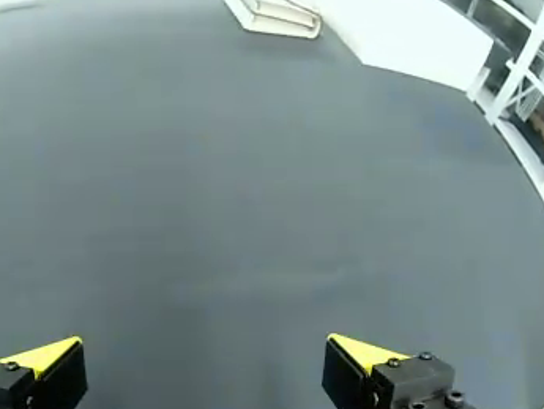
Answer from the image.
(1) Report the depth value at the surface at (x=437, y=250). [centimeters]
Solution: The surface at (x=437, y=250) sits about 30.7 centimeters away.
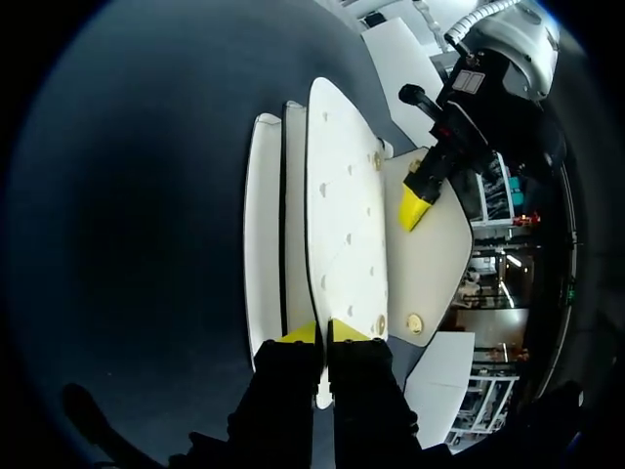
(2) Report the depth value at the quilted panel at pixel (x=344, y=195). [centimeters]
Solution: The quilted panel at pixel (x=344, y=195) sits about 12.8 centimeters away.
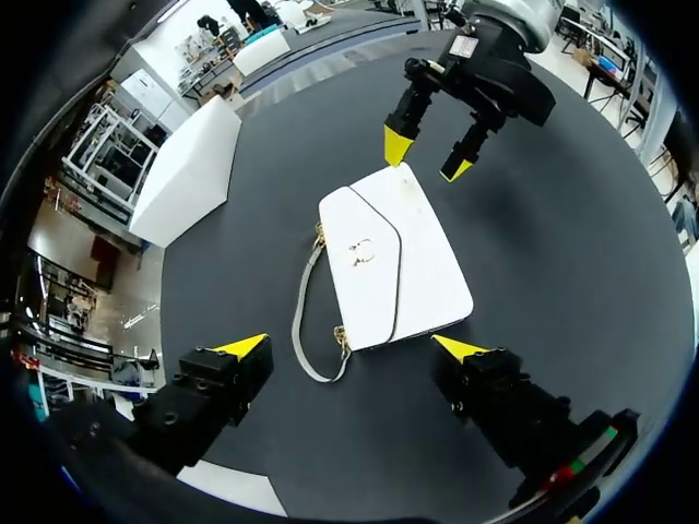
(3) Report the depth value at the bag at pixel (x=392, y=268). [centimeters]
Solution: The bag at pixel (x=392, y=268) sits about 23.8 centimeters away.
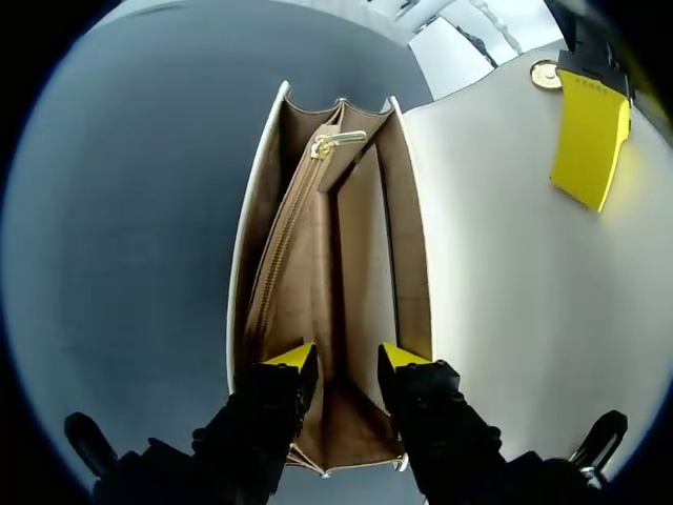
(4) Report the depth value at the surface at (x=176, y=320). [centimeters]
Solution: The surface at (x=176, y=320) sits about 13.4 centimeters away.
